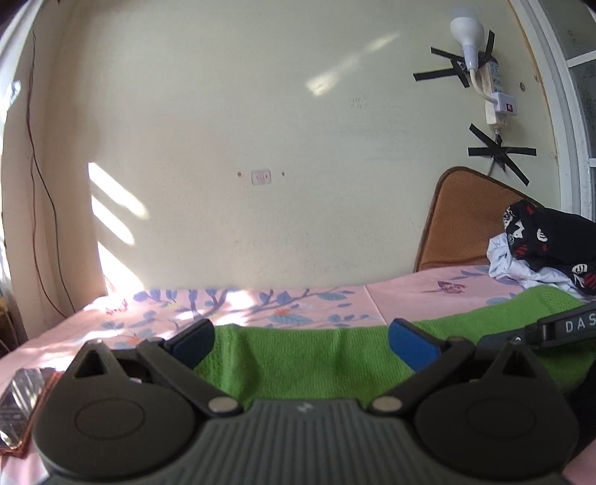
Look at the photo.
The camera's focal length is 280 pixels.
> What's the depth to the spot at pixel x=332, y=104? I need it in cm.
44.8 cm, roughly.
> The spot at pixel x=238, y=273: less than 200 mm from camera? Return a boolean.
False
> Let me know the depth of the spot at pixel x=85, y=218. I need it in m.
Estimated at 0.466 m.
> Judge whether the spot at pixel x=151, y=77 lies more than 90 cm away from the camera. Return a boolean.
False
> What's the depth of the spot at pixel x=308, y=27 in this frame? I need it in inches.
Around 16.2 in.
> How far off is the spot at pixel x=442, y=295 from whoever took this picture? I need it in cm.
Roughly 37.8 cm.
